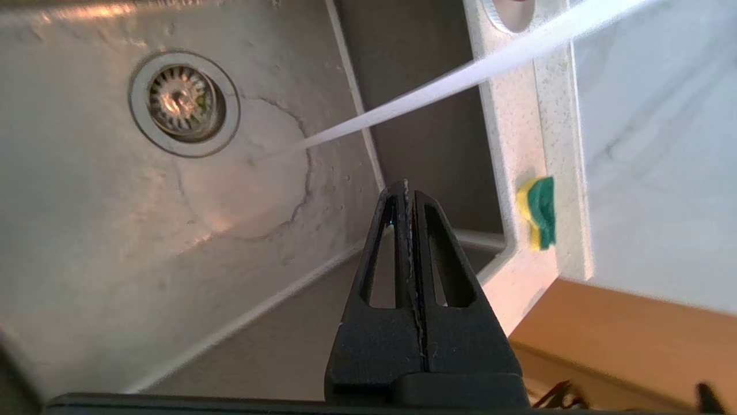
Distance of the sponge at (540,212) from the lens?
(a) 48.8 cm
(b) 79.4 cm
(a) 48.8 cm
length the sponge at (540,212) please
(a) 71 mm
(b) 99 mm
(b) 99 mm
